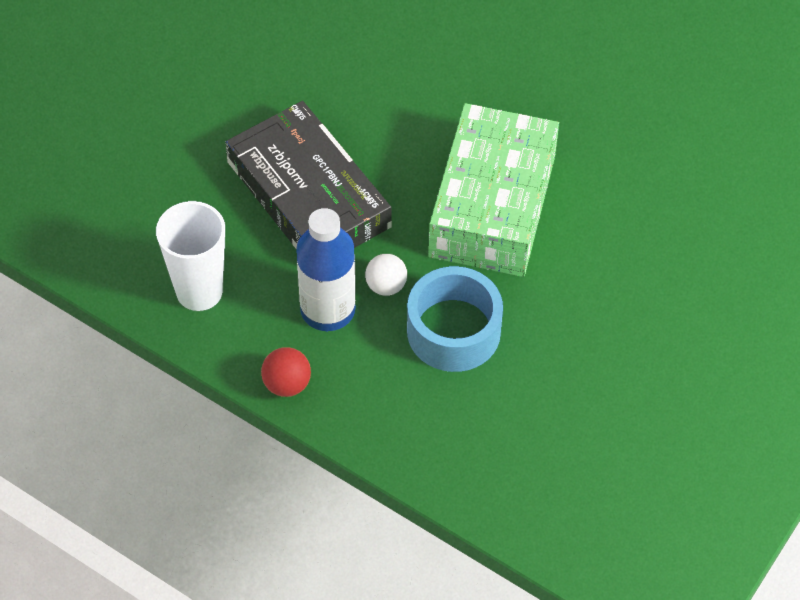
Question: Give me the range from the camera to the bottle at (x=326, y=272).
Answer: 196 cm

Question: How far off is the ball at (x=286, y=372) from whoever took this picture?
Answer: 198 cm

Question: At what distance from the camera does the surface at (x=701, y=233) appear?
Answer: 212 cm

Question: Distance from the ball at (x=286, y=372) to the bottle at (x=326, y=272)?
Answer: 11 cm

